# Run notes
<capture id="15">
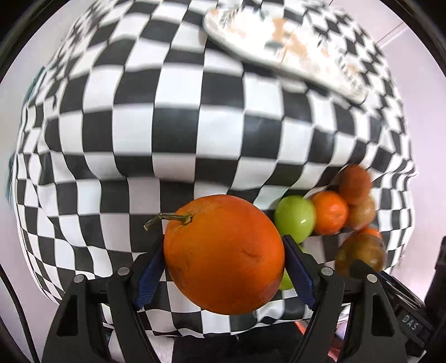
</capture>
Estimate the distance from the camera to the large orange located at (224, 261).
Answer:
7.9 cm.
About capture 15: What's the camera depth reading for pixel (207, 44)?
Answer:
12.9 cm.
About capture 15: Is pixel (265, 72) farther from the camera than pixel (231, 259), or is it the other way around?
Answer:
Pixel (265, 72).
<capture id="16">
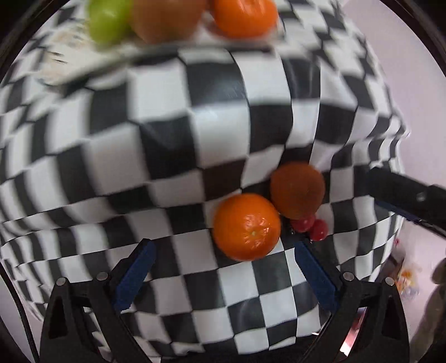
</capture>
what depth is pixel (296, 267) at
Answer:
15.4 cm.
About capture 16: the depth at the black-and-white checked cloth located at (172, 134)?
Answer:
10.3 cm.
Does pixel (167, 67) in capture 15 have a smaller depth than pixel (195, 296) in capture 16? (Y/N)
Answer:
Y.
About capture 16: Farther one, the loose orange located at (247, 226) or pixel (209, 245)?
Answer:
Pixel (209, 245).
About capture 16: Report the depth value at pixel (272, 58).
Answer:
10.4 cm.
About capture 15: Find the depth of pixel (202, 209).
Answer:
9.6 cm.
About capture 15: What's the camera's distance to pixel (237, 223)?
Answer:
8.8 cm.
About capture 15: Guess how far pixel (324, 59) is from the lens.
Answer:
15.7 cm.
